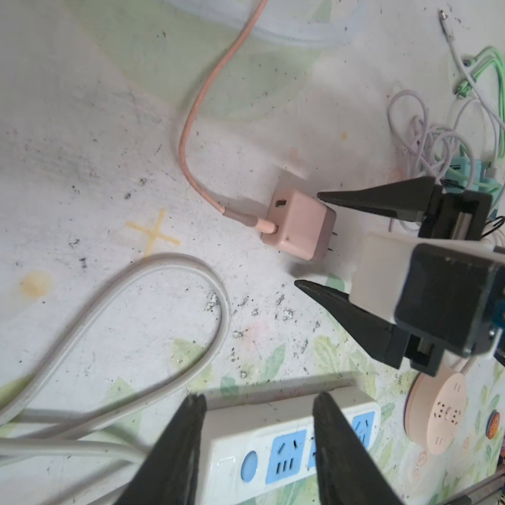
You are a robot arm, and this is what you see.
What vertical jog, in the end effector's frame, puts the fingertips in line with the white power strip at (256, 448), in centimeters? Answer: Down: 12.6 cm.
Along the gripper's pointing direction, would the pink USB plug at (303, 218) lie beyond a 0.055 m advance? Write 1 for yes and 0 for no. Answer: 1
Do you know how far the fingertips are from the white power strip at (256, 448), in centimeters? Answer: 14.1 cm.
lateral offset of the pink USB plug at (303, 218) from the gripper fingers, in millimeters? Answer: Right: 33 mm.
